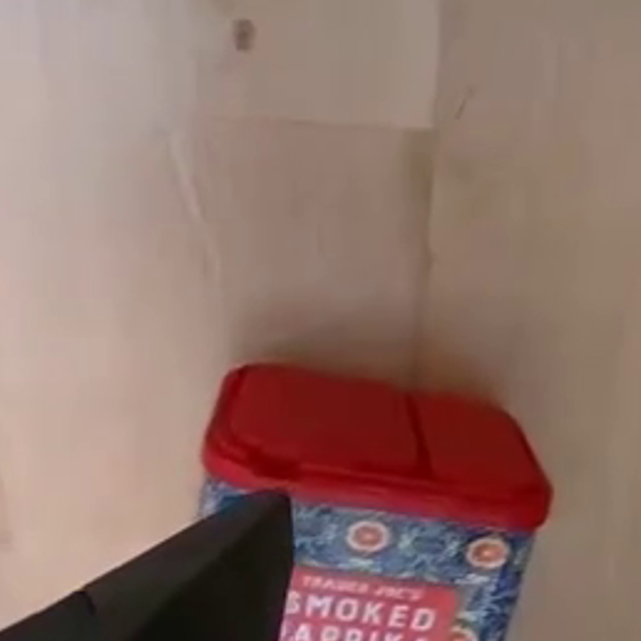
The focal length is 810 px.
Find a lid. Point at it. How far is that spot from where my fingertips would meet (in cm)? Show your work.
Where the fingertips would meet: pixel (516, 536), depth ≈ 11.0 cm
Lid: pixel (349, 440), depth ≈ 15.3 cm
Ahead = object depth - fingertip depth = 15.3 - 11.0 = 4.3 cm
Right of the fingertips ≈ -2.8 cm
Down from the fingertips ≈ -1.0 cm
Straight-line distance = √(ahead² + right² + down²) = √(4.3² + (-2.8)² + (-1.0)²) = 5.2 cm
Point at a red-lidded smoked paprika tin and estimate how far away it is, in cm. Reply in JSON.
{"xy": [403, 465], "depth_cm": 14.7}
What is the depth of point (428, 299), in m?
0.18
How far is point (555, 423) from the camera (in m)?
0.20
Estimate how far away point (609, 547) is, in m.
0.21
